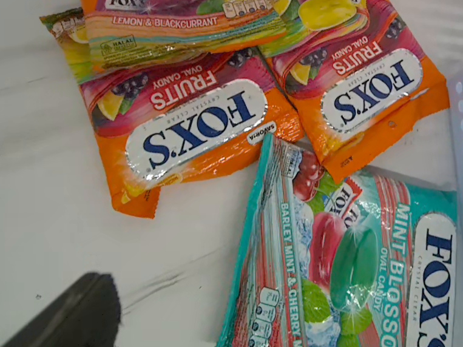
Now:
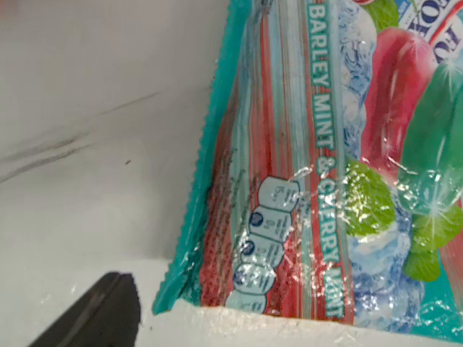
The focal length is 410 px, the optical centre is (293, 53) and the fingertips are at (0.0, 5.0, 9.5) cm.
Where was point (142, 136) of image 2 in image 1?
[208, 273]
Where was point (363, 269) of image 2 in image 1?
[314, 342]
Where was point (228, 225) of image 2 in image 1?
[246, 313]
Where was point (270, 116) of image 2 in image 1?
[265, 257]
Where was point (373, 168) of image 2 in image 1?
[316, 284]
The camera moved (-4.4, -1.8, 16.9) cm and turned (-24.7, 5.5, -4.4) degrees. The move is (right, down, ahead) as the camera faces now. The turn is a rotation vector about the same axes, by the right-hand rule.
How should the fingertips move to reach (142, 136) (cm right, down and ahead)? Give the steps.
Same point in image 1: (208, 273)
Lens distortion: small, but non-square pixels can throw off triangulation
Depth by eye ≈ 12.9 cm
Right of the camera = (x − centre x) × depth / focal length = (142 − 293) × 12.9 / 410 = -4.8 cm
Down from the camera = (y − centre y) × depth / focal length = (136 − 53) × 12.9 / 410 = 2.6 cm
From the fingertips = (right, down, depth) − fingertips = (-4.8, 2.6, 12.9) − (0.0, 5.0, 9.5) = (-4.8, -2.4, 3.4) cm
Between the fingers? no
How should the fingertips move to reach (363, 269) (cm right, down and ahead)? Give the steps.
Same point in image 1: (314, 342)
Lens distortion: small, but non-square pixels can throw off triangulation
Depth by eye ≈ 13.6 cm
Right of the camera ≈ 2.3 cm
Down from the camera ≈ 6.7 cm
From the fingertips = (right, down, depth) − fingertips = (2.3, 6.7, 13.6) − (0.0, 5.0, 9.5) = (2.3, 1.7, 4.1) cm
Between the fingers? no
